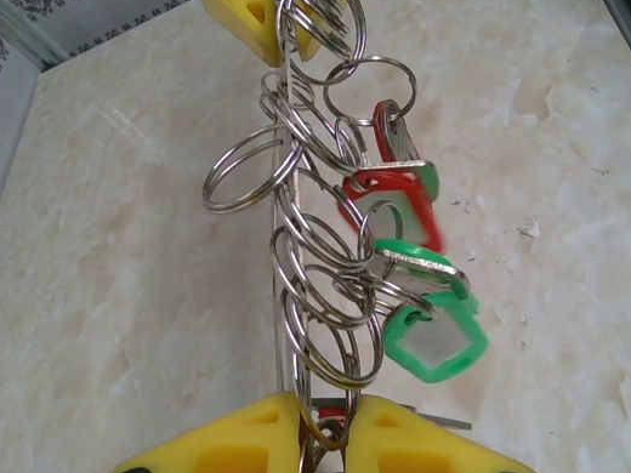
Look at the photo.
Question: How far is the red-tagged key at x=392, y=192 from me, looking through this camera?
(A) 113 millimeters
(B) 70 millimeters
Answer: (A) 113 millimeters

Question: distance from camera to pixel x=560, y=201?
(A) 318 millimeters
(B) 155 millimeters
Answer: (A) 318 millimeters

Question: Depth-wise, which is further back, pixel x=239, y=75 or pixel x=532, y=191?
(A) pixel x=239, y=75
(B) pixel x=532, y=191
Answer: (A) pixel x=239, y=75

Question: What's the range from the camera to pixel x=254, y=446?
(A) 27 millimeters
(B) 44 millimeters
(C) 71 millimeters
Answer: (C) 71 millimeters

Question: I'd like to know the distance between pixel x=239, y=75 and pixel x=117, y=455.
(A) 1308 millimeters
(B) 715 millimeters
(C) 214 millimeters
(D) 391 millimeters
Answer: (D) 391 millimeters

